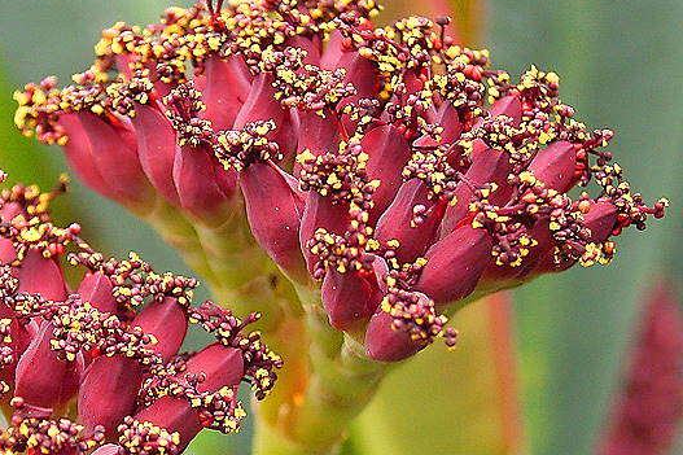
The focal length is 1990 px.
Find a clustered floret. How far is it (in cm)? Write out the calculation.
Position in the image: (344, 149)
Edges: (27, 87), (639, 227)
Apparent size = √((639 - 27)² + (227 - 87)²) = 628 px
Physical size ≈ 4.4 cm
Depth = focal length · physical size / apparent size = 1990 · 4.4 / 628 = 13.9 cm
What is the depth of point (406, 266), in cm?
13.5
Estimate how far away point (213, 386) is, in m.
0.14
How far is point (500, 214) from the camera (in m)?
0.14
